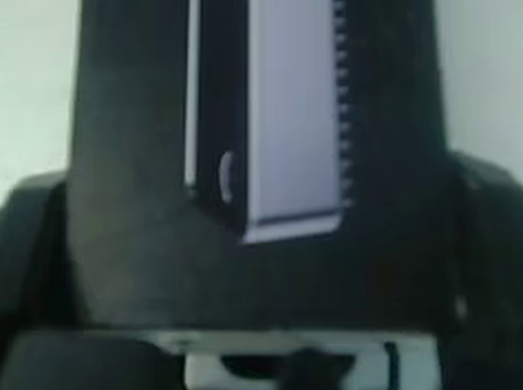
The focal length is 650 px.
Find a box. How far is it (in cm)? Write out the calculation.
Pixel: (259, 148)
Edge pixels: (82, 14), (433, 14)
Span in pixels = 433 - 82 = 351 px
Physical span: about 5.4 cm
Distance from the camera = focal length * physical span / span in pixels = 650 * 5.4 / 351 = 10.0 cm
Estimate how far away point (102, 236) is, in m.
0.092
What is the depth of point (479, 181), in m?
0.097
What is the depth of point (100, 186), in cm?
9.4
